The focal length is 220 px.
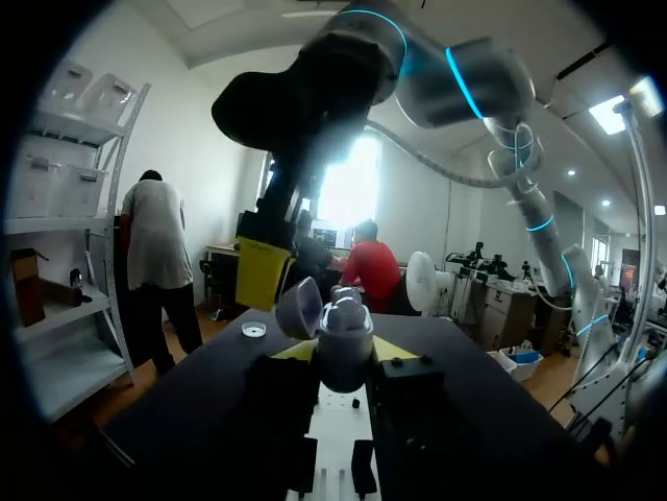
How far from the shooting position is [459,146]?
2550mm

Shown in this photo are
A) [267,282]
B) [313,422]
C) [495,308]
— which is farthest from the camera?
[495,308]

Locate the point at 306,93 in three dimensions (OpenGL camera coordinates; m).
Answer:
(-0.023, 0.100, -0.108)

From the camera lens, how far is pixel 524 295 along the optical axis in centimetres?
130.0

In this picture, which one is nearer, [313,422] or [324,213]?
[313,422]

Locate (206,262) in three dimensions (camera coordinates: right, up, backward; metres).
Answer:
(-1.323, -0.067, -1.833)

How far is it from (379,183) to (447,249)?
4.346ft

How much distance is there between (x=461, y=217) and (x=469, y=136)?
3.812 feet

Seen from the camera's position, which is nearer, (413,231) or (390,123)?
(390,123)

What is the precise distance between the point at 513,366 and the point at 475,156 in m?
2.754

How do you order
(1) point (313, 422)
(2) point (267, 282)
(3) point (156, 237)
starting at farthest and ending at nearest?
(3) point (156, 237)
(1) point (313, 422)
(2) point (267, 282)

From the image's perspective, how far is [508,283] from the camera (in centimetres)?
153.2

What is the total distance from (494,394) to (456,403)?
0.092 meters

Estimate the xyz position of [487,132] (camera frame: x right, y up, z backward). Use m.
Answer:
(1.842, 1.581, -2.033)

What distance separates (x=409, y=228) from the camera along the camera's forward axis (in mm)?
2848

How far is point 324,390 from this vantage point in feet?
0.996

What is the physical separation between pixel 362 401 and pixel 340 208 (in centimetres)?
273.7

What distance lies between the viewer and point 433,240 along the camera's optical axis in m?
2.847

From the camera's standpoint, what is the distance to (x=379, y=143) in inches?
108.53

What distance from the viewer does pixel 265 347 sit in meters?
0.423

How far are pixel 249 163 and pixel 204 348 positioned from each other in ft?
10.251

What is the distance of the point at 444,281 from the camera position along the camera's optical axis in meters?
1.205
